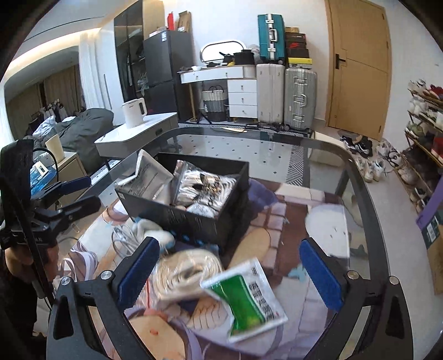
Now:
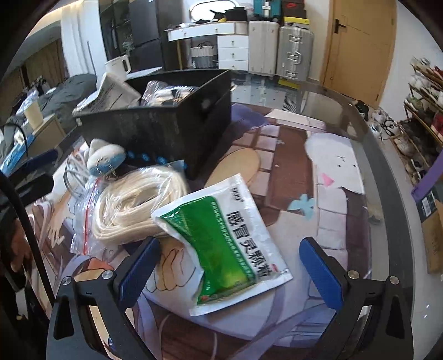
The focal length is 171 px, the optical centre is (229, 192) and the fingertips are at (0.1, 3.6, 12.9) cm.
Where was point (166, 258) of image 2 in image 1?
[207, 309]
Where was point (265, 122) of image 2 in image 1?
[275, 201]
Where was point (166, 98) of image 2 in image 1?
[196, 181]
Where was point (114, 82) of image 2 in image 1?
[149, 163]
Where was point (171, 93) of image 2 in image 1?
[199, 177]
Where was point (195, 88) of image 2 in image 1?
[220, 179]
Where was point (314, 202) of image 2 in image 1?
[307, 272]
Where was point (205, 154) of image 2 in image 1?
[229, 234]
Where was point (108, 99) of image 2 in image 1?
[145, 177]
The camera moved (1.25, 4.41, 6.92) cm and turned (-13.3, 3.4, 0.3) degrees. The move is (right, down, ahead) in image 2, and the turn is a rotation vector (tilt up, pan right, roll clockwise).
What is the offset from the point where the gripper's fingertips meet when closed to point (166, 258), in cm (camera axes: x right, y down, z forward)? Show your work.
Same point in image 1: (207, 309)
Lens distortion: too large to triangulate
Depth by eye ≈ 11.2 cm
Right of the camera ≈ -4.7 cm
Down from the camera ≈ 4.9 cm
From the fingertips = (right, down, depth) - fingertips = (-4.7, 4.9, 11.2) - (0.1, 3.6, 12.9) = (-4.8, 1.3, -1.7) cm
If I closed now, would that point be between the fingertips? maybe
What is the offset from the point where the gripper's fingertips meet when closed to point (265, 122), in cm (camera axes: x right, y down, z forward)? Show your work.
Same point in image 1: (275, 201)
Lens distortion: too large to triangulate
Depth by eye ≈ 22.0 cm
Right of the camera ≈ 5.0 cm
Down from the camera ≈ -9.6 cm
From the fingertips = (right, down, depth) - fingertips = (5.0, -9.6, 22.0) - (0.1, 3.6, 12.9) = (4.9, -13.2, 9.1) cm
If I closed now, would that point be between the fingertips? no
